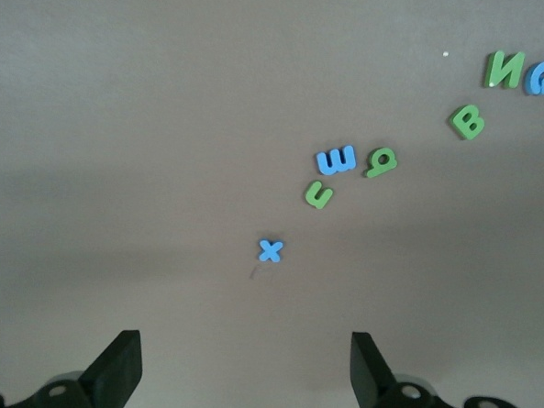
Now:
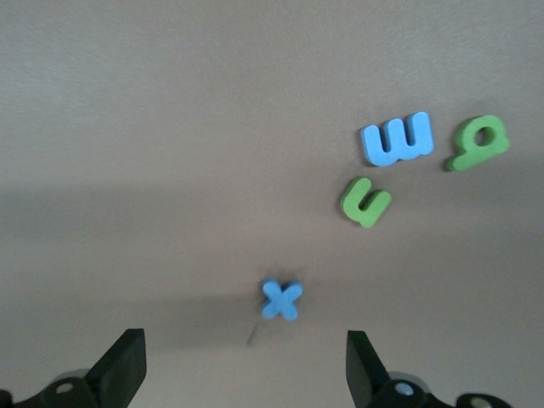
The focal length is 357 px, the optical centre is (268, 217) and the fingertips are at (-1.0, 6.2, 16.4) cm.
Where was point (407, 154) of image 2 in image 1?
[341, 168]
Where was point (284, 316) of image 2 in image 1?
[272, 260]
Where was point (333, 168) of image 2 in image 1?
[300, 174]
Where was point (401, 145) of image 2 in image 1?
[338, 163]
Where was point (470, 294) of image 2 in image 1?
[381, 248]
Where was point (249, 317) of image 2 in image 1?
[250, 261]
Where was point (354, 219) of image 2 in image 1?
[312, 204]
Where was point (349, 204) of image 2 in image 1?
[309, 195]
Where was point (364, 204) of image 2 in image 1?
[318, 196]
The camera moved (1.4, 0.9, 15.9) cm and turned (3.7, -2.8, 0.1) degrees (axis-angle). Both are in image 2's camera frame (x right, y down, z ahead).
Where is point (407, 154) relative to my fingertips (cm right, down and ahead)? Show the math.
In image 1: (341, 168)
Lens distortion: small
With the camera's turn undone = (341, 168) rotated by (-3.7, 2.8, -0.1) degrees = (359, 191)
Disparity in x = 359 - 407 = -48 px
Pixels from centre = 359 - 268 = 91 px
Depth = (focal length * move right - pixels from centre * move ahead) / disparity = (357 * 1.4 - 91 * 15.9) / (-48) = (499.8 - 1446.9) / (-48) = -947.1 / (-48) = 19.7 cm
Right of the camera = (x - centre x) * depth / focal length = (407 - 268) * 19.7 / 357 = 7.7 cm
Down from the camera = (y - centre y) * depth / focal length = (154 - 217) * 19.7 / 357 = -3.5 cm
From the fingertips = (right, down, depth) - fingertips = (7.7, -3.5, 19.7) - (-1.0, 6.2, 16.4) = (8.7, -9.7, 3.3) cm
Between the fingers? no
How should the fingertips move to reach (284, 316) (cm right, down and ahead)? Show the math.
In image 1: (272, 260)
Lens distortion: small
With the camera's turn undone = (272, 260) rotated by (-3.7, 2.8, -0.1) degrees = (290, 284)
Disparity in y = 284 - 316 = -32 px
Pixels from centre = 284 - 217 = 67 px
Depth = (focal length * move down - pixels from centre * move ahead) / disparity = (357 * 0.9 - 67 * 15.9) / (-32) = (321.3 - 1065.3) / (-32) = -744 / (-32) = 23.2 cm
Right of the camera = (x - centre x) * depth / focal length = (284 - 268) * 23.2 / 357 = 1.0 cm
Down from the camera = (y - centre y) * depth / focal length = (316 - 217) * 23.2 / 357 = 6.4 cm
From the fingertips = (right, down, depth) - fingertips = (1.0, 6.4, 23.2) - (-1.0, 6.2, 16.4) = (2.0, 0.2, 6.8) cm
Between the fingers? no
